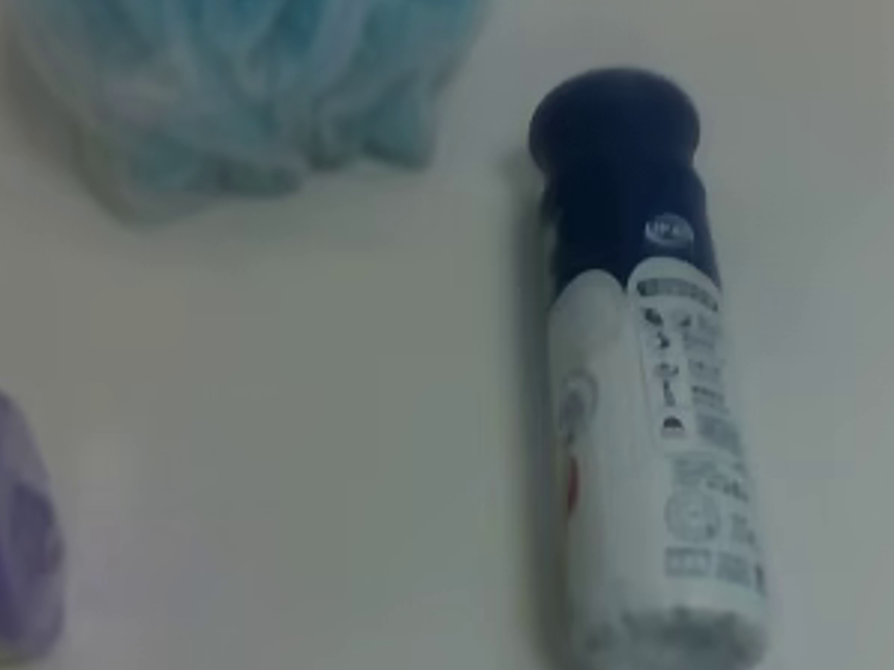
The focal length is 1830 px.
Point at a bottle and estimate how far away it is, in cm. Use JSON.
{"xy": [668, 599], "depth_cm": 40.6}
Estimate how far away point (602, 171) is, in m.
0.474
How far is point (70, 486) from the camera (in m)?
0.475
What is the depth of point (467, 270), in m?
0.513
